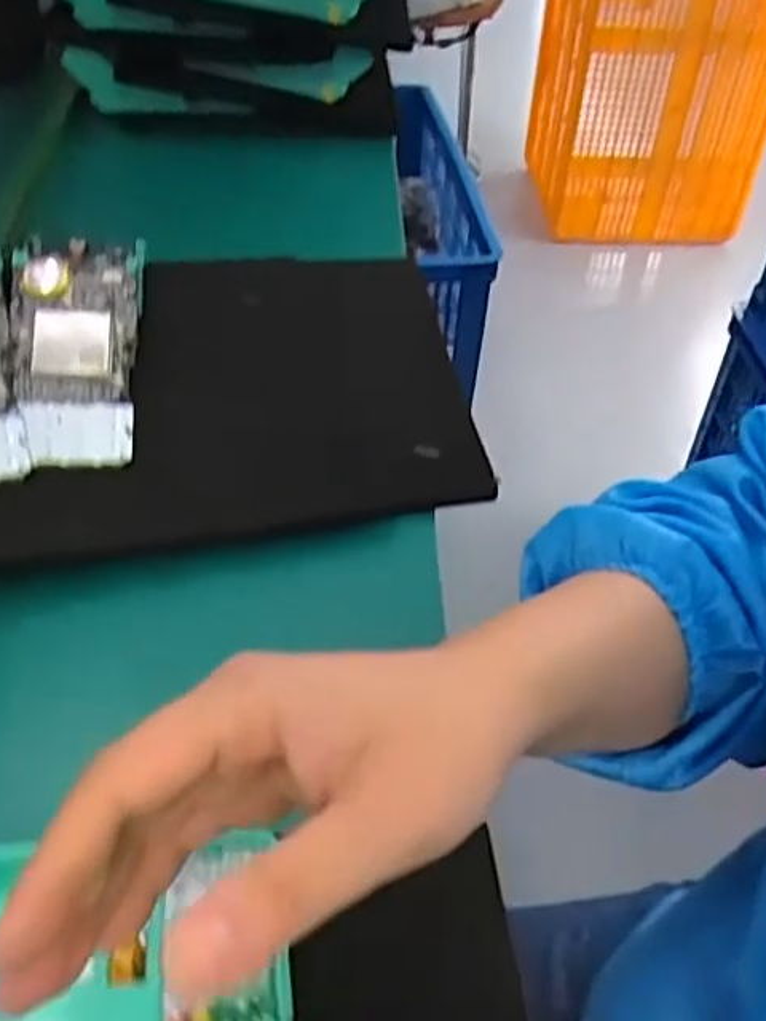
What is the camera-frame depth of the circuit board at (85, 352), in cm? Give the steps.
Edge pixels: (78, 238), (72, 467)
Actual span parallel to the image plane: about 12.6 cm
Span in the image = sqrt((78 - 72)^2 + (467 - 238)^2) = 229 px
Focal length: about 890 px
Distance from the camera = focal length * actual span / span in the image = 890 * 12.6 / 229 = 49.0 cm
